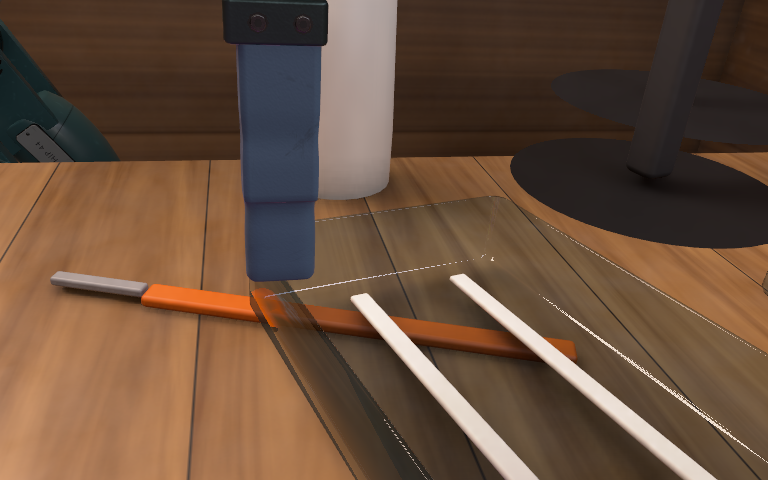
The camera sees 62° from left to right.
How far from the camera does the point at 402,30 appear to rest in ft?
4.399

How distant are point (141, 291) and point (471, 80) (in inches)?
45.56

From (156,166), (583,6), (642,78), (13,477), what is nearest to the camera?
(13,477)

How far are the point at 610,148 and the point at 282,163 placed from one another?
1.984ft

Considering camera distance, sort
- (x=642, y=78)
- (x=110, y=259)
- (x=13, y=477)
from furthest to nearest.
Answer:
(x=642, y=78) → (x=110, y=259) → (x=13, y=477)

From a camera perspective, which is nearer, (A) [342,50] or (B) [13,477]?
(B) [13,477]

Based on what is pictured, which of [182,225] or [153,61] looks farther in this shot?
[153,61]

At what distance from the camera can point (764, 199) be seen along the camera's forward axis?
0.607 metres

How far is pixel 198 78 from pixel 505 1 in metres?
0.660

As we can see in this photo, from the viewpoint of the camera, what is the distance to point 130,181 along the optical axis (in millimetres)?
548

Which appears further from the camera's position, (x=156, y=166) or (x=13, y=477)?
(x=156, y=166)

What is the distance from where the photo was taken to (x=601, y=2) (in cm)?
140.1

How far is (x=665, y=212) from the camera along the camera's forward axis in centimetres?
56.5

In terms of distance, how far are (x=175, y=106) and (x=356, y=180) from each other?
907 mm

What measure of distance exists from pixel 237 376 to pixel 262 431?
0.043m

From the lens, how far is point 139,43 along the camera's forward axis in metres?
1.248

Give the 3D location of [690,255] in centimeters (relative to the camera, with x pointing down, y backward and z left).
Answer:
(1.2, -49.6, -23.7)

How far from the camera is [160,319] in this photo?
380 mm

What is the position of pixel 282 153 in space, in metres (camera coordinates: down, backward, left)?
(-0.024, -0.176, 0.028)

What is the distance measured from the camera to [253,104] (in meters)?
0.167

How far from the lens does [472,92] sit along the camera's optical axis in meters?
1.439

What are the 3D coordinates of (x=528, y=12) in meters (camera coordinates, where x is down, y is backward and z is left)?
(-0.489, -1.378, -0.310)

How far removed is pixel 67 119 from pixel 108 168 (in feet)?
1.301
